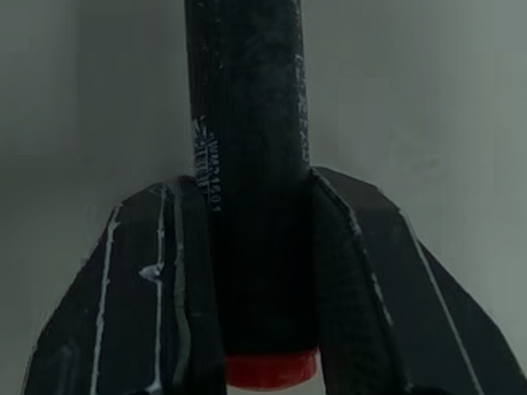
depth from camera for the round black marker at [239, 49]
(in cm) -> 8.8 cm
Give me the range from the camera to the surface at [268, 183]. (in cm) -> 9.0 cm
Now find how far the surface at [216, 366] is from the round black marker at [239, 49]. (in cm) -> 4.4 cm
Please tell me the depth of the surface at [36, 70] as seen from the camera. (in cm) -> 9.8 cm
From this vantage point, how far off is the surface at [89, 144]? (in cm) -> 10.1 cm
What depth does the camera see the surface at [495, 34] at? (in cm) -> 12.9 cm
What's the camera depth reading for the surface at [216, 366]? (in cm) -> 6.4 cm
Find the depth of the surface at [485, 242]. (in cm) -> 12.7 cm
